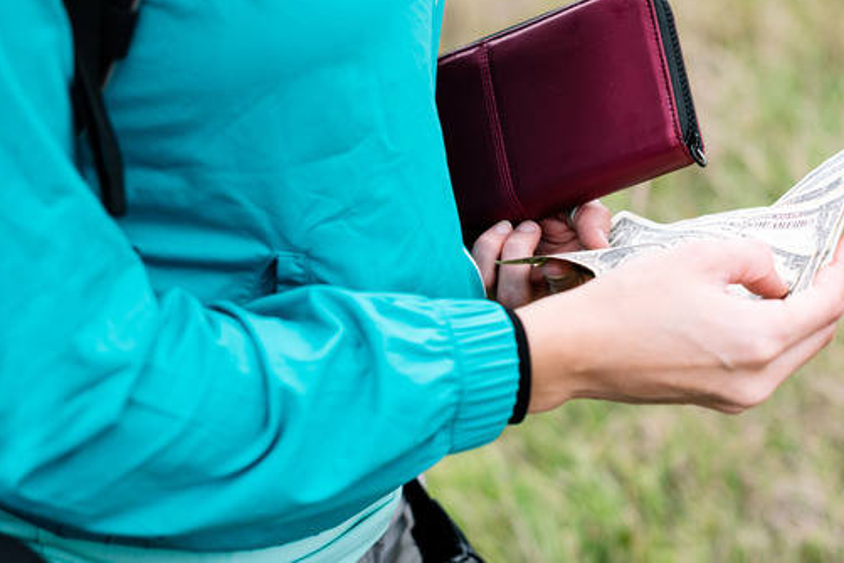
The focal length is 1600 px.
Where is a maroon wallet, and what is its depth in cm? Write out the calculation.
Position in the image: (567, 110)
Edges: (449, 170), (678, 46)
Span in the image = sqrt((678 - 449)^2 + (170 - 46)^2) = 260 px
True span: about 11.4 cm
Distance = focal length * true span / span in the image = 1600 * 11.4 / 260 = 70.2 cm
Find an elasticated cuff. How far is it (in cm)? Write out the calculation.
Position in the image: (485, 377)
Edges: (480, 446), (491, 310)
Span in the image = sqrt((491 - 480)^2 + (446 - 310)^2) = 136 px
True span: about 4.7 cm
Distance = focal length * true span / span in the image = 1600 * 4.7 / 136 = 55.3 cm
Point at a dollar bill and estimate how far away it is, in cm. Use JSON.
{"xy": [772, 226], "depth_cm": 69.9}
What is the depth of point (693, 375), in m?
0.592
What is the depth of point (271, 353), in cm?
52.6
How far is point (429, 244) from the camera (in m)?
0.593
